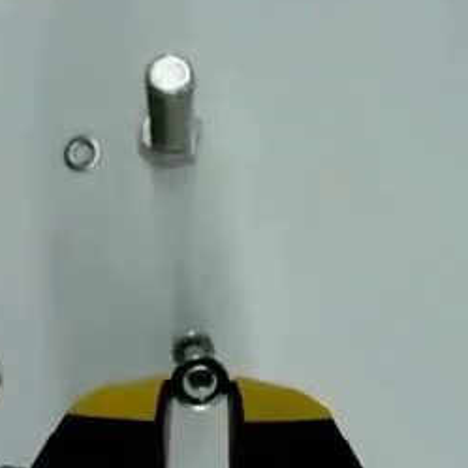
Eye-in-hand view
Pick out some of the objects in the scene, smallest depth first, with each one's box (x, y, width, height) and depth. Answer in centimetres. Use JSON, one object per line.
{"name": "silver metal bolt", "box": [141, 55, 60, 112], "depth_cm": 18.2}
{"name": "silver metal bolt", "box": [173, 331, 43, 34], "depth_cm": 18.4}

